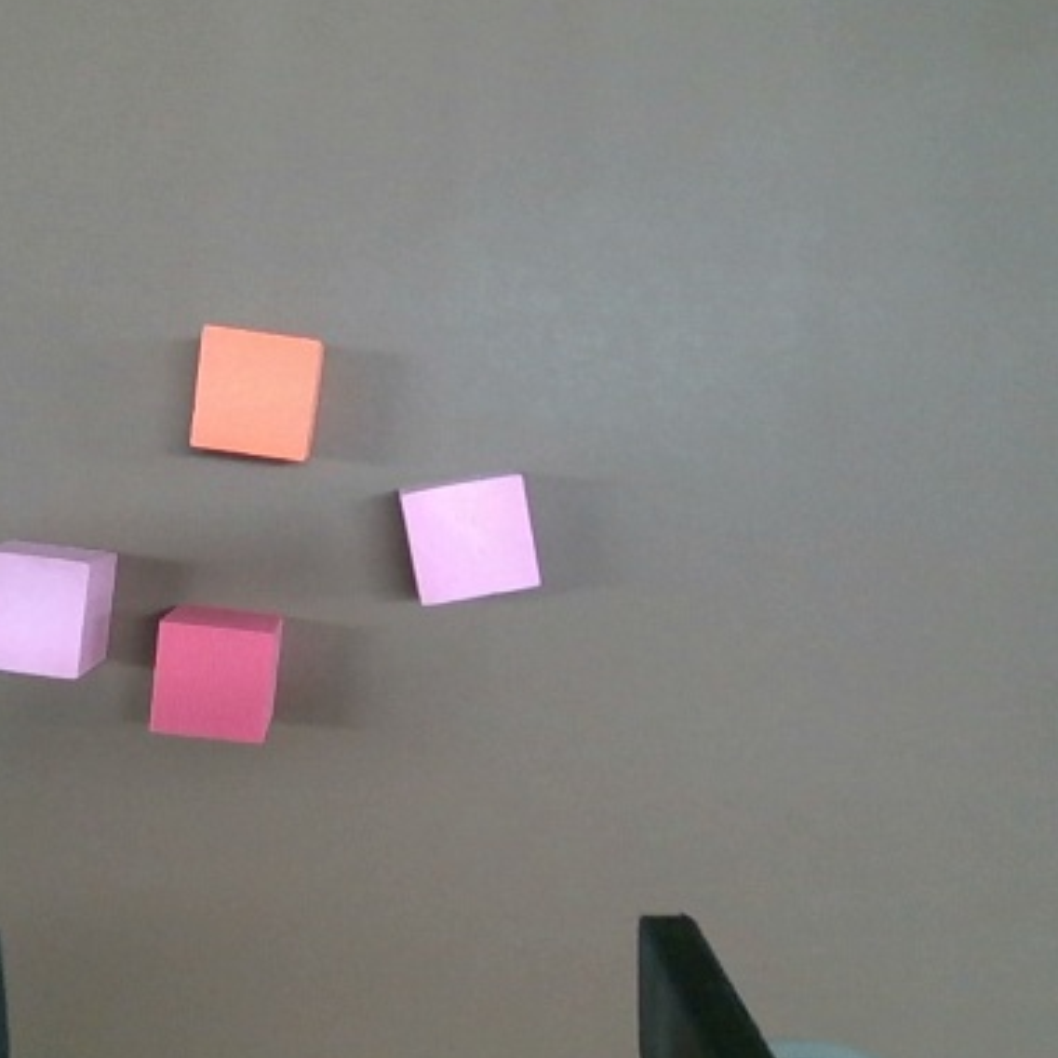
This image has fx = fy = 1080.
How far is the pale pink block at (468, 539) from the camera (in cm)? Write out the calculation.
Actual span ≈ 6.3 cm
Endpoints: (411, 549), (532, 529)
Apparent span = √((532 − 411)² + (549 − 529)²) = 123 px
Depth = focal length × actual span ÷ apparent span = 1080 × 6.3 ÷ 123 = 55.3 cm
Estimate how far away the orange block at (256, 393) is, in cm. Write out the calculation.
Actual span ≈ 6.2 cm
Endpoints: (195, 386), (317, 401)
Apparent span = √((317 − 195)² + (401 − 386)²) = 123 px
Depth = focal length × actual span ÷ apparent span = 1080 × 6.2 ÷ 123 = 54.4 cm
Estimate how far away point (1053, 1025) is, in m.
0.643
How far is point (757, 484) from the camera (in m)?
0.610
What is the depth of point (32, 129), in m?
0.592
